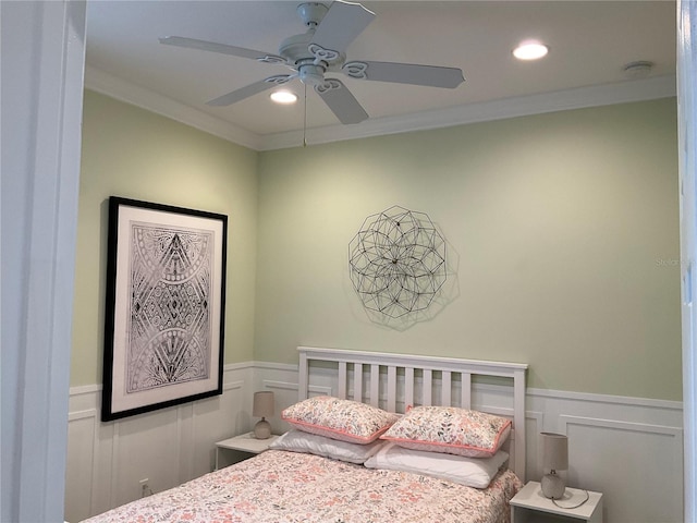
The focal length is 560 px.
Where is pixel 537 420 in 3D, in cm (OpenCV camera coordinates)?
(108, 91, 321)

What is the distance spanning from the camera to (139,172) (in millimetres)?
3326

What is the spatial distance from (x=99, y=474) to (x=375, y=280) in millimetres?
1988

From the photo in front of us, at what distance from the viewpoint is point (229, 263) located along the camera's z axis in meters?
4.02

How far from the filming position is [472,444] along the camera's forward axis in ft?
9.53

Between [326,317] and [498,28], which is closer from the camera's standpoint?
[498,28]

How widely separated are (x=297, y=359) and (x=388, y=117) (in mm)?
1806

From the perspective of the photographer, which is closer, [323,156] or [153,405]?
[153,405]

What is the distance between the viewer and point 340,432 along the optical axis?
127 inches

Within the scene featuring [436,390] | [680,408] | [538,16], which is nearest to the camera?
[538,16]

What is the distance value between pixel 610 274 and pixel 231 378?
8.45 feet

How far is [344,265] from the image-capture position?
390 cm

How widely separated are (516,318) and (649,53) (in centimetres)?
154

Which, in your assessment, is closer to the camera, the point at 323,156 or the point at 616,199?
the point at 616,199

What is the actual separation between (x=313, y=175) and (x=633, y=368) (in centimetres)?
240

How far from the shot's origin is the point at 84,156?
9.82 feet

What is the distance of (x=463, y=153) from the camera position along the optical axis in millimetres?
3525

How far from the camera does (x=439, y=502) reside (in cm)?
258

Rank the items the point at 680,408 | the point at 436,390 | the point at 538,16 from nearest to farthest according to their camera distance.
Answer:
the point at 538,16, the point at 680,408, the point at 436,390

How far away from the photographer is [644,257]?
3.02 metres

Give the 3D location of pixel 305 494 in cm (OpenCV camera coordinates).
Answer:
(-21, 112, 269)

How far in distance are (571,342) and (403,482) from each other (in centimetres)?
123

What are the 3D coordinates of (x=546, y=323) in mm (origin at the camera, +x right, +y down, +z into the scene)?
(1142, 356, 3232)
